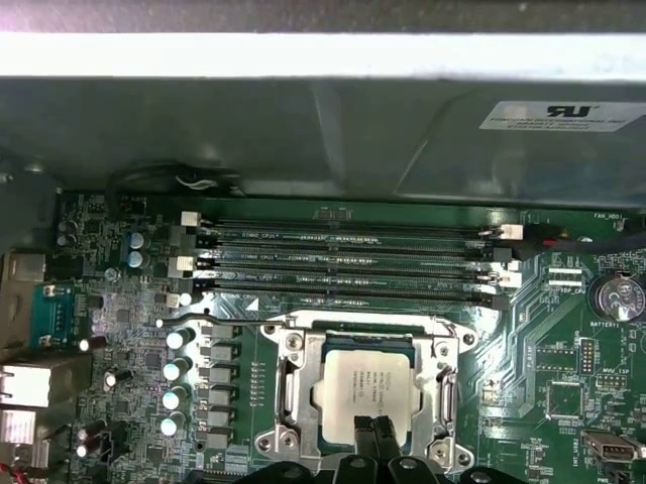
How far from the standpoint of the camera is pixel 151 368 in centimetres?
19.6

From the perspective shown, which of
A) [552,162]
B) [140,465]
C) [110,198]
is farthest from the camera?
[140,465]

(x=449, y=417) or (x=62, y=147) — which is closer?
(x=62, y=147)

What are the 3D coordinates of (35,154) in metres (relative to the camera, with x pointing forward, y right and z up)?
(0.138, -0.101, 0.032)

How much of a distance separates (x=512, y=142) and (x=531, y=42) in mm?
63

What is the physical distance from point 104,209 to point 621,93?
0.694ft

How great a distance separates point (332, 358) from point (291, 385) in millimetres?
23

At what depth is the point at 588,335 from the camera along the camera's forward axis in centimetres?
18.4

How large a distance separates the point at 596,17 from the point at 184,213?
0.164 m

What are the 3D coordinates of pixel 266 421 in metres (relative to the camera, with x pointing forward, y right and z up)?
(0.191, -0.027, -0.084)

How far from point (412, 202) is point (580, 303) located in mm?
91

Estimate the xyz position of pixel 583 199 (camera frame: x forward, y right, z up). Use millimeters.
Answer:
(172, 113, 21)

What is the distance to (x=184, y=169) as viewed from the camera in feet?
0.534

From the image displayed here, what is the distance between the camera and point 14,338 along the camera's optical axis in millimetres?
181

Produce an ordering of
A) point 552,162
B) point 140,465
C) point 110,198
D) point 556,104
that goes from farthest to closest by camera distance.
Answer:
point 140,465 > point 110,198 > point 552,162 > point 556,104

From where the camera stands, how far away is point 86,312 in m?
0.200

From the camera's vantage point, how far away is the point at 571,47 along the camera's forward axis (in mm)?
44

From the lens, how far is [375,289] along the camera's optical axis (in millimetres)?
190

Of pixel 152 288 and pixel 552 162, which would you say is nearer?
pixel 552 162

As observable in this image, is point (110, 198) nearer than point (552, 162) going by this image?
No

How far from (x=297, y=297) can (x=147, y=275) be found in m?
0.076

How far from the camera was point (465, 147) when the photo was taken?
10.9 cm

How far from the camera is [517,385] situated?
185mm
